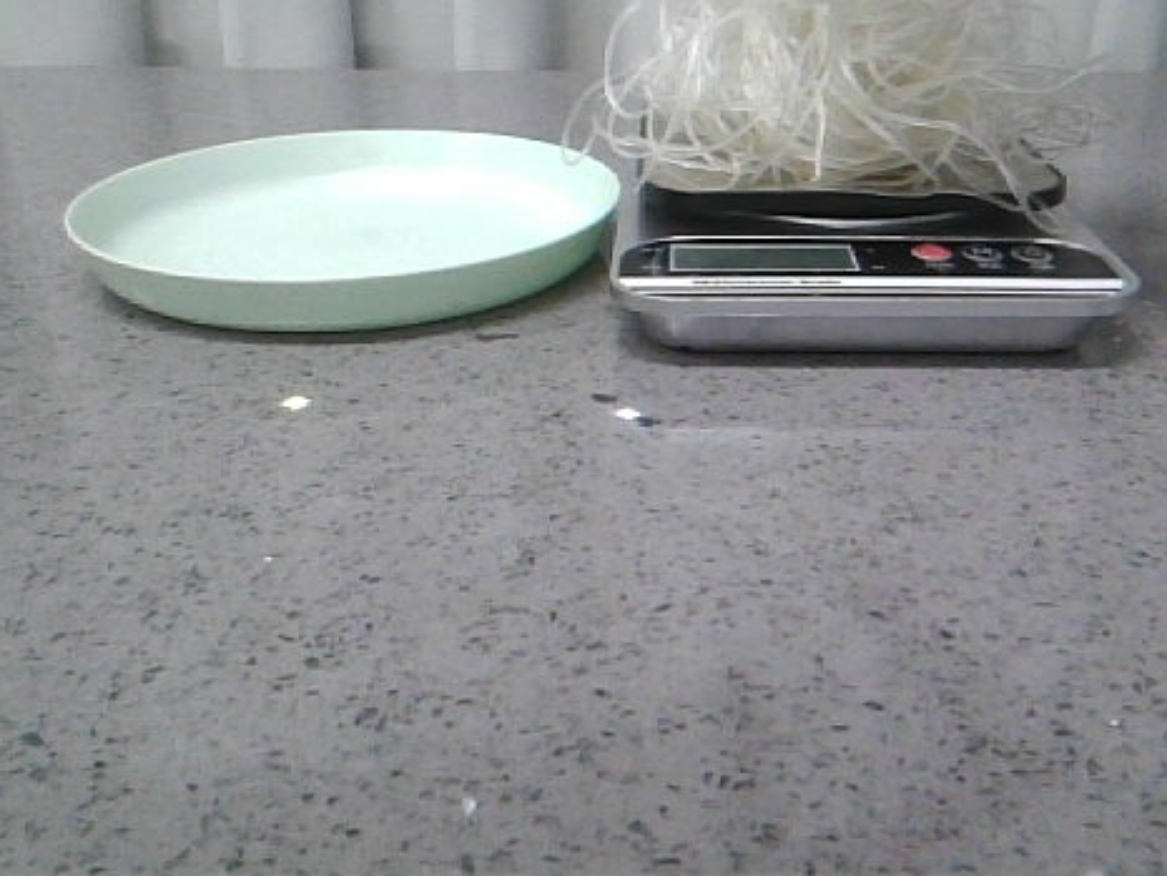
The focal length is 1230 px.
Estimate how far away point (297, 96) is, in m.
0.77
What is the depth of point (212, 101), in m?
0.84
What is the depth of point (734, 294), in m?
0.34
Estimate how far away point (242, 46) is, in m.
0.76
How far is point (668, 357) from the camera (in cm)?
35.0
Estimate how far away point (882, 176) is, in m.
0.37
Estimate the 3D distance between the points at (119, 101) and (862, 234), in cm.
59.1
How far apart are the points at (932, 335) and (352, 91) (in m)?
0.55
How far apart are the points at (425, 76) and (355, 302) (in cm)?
50.9
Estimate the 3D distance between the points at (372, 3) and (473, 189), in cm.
36.9
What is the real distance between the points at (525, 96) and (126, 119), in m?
0.26
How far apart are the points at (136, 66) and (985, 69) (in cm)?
54.9
